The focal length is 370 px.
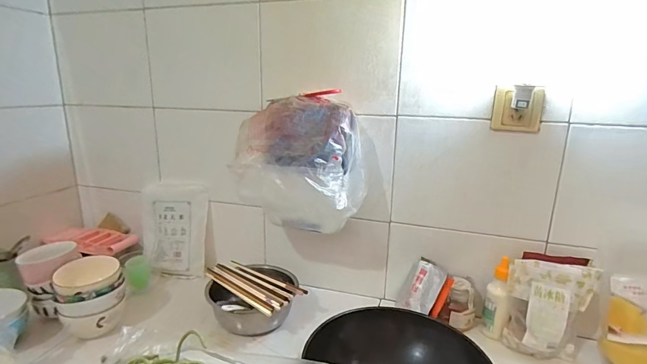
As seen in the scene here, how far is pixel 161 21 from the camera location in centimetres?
95.7

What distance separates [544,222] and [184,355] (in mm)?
730

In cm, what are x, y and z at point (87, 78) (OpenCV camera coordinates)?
(-64.1, -28.1, 100.2)

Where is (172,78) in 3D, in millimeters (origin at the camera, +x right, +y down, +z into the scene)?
(-417, -284, 1020)

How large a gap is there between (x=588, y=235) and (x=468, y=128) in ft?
1.011

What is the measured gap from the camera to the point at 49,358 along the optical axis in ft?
2.394

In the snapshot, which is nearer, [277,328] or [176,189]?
[277,328]

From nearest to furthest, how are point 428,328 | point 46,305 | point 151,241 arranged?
point 428,328
point 46,305
point 151,241

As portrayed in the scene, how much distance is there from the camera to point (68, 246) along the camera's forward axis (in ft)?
2.803

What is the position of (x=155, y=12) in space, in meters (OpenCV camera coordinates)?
(-0.430, -0.433, 0.948)

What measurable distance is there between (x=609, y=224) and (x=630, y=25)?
36.4 cm

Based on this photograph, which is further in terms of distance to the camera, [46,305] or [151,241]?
[151,241]

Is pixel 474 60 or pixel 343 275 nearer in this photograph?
pixel 474 60

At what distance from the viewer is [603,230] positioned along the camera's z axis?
71.9 centimetres

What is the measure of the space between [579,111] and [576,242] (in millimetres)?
259

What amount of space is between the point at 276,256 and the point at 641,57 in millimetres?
872

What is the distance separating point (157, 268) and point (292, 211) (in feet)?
1.580

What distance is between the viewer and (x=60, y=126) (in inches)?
42.16

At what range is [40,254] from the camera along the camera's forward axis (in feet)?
2.732

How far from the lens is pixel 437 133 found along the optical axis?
812 mm

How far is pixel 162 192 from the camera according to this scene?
3.495 feet

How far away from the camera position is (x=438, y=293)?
2.603ft

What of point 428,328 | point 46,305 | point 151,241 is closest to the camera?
point 428,328
